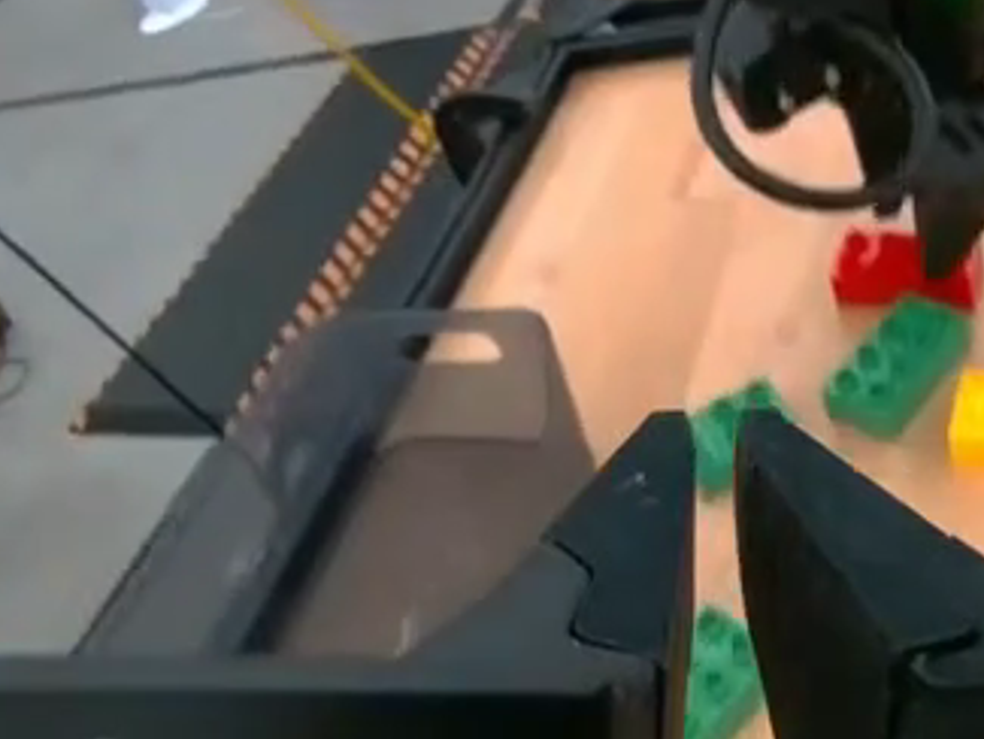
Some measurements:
right shift needed to reach the green block at <909, 352>? (yes/no) Answer: yes
What's the approach distance from the fingertips to the green block at <909, 352>? Answer in millimetres. Answer: 281 mm
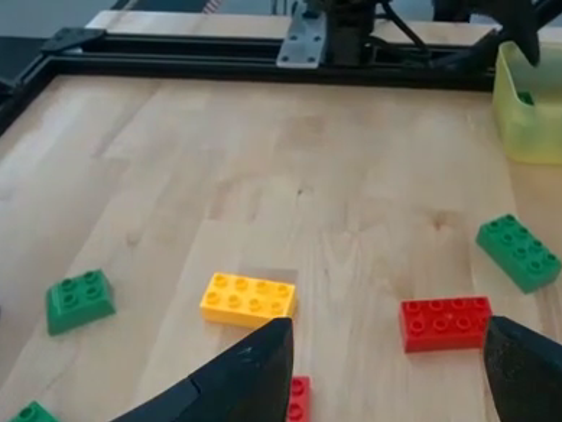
right shift needed to reach the small green studded brick at <33, 421>? (yes/no) Answer: no
What's the approach distance from the fingertips to the green block at <506, 240>? Answer in millimetres. Answer: 263 mm
